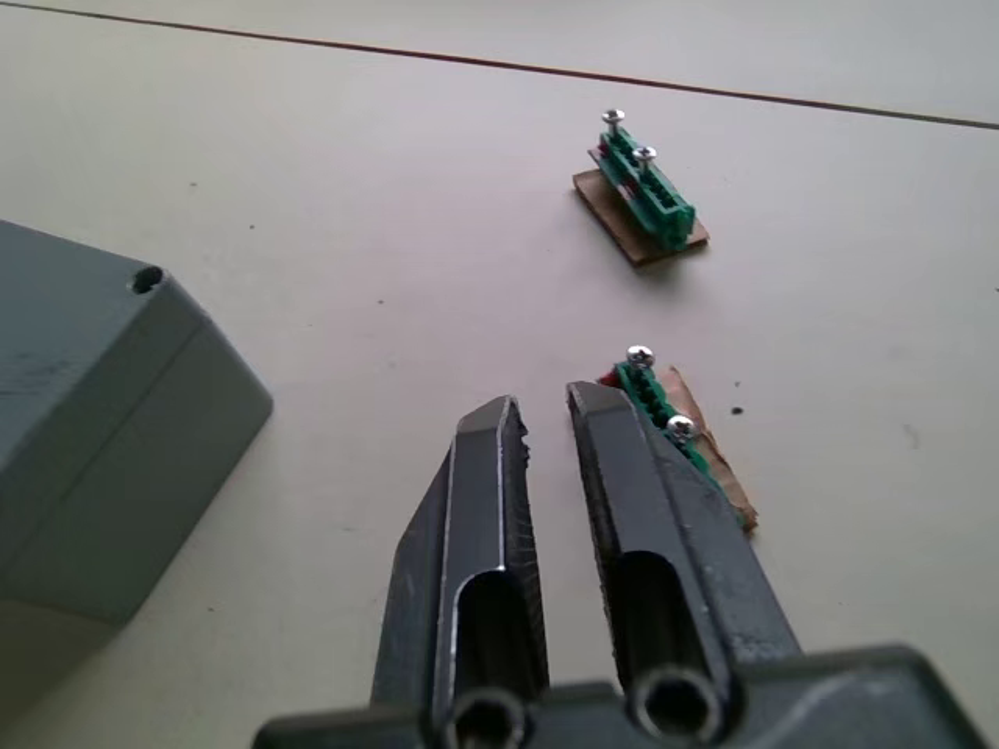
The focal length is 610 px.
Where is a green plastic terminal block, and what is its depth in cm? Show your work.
Position in the image: (664, 214)
Edge pixels: (626, 202), (664, 175)
Size in the image = √((664 - 626)² + (202 - 175)²) = 47 px
Real size ≈ 1.3 cm
Depth = focal length · real size / size in the image = 610 · 1.3 / 47 = 16.9 cm
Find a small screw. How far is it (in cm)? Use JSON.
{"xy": [612, 116], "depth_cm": 18.0}
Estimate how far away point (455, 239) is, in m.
0.185
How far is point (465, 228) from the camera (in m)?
0.188
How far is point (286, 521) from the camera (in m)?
0.142
